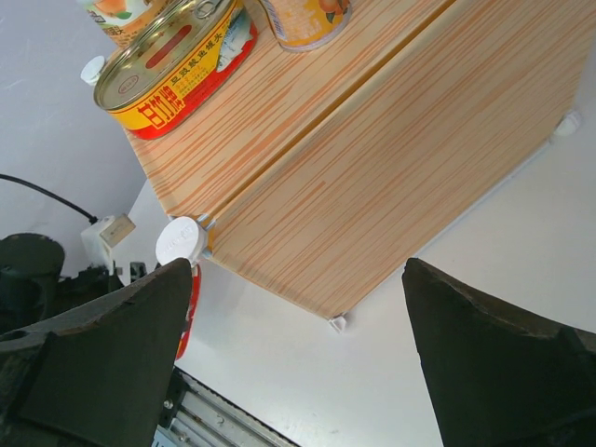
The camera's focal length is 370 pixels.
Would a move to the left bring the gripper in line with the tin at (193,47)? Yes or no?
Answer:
Yes.
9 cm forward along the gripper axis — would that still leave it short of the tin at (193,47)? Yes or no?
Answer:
Yes.
